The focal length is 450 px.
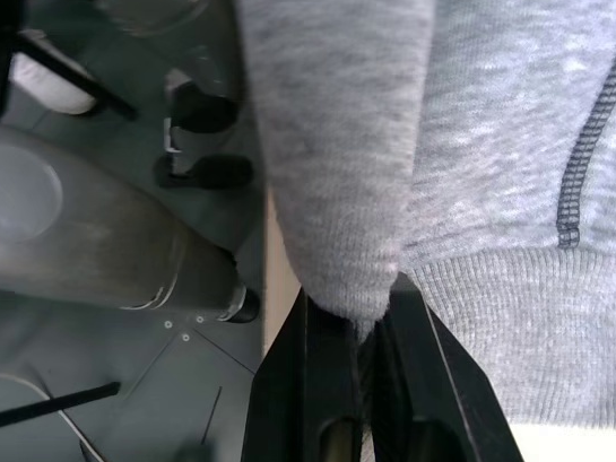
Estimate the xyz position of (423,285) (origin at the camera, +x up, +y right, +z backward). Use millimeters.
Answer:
(-12, 25, -97)

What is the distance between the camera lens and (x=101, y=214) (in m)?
0.29

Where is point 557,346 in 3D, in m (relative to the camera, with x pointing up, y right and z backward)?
(-0.027, 0.059, -0.105)

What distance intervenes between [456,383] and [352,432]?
0.02 m

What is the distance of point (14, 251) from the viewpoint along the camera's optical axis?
248mm

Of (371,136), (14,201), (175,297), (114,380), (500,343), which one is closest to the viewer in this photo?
(371,136)

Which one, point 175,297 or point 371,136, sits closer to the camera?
point 371,136

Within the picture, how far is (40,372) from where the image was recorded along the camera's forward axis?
34.97 inches

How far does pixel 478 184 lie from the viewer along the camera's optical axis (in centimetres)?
9.8

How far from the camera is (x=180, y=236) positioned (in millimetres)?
391

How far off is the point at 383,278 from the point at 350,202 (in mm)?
13

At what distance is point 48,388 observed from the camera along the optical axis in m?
0.88

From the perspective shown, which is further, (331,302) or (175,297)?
(175,297)

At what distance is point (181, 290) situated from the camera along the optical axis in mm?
401

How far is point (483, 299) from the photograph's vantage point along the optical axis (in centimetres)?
10.1

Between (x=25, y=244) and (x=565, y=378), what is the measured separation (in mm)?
269

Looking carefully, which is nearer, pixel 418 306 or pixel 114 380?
pixel 418 306

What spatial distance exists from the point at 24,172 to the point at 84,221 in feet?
0.15

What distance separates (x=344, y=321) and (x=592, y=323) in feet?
0.25

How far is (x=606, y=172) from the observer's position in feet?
0.34

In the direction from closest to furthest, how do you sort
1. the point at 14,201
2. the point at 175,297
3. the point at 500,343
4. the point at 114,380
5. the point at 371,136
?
1. the point at 371,136
2. the point at 500,343
3. the point at 14,201
4. the point at 175,297
5. the point at 114,380

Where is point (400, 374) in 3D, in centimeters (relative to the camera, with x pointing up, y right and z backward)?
(-2.1, 1.3, -6.4)

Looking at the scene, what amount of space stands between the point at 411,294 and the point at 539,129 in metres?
0.06
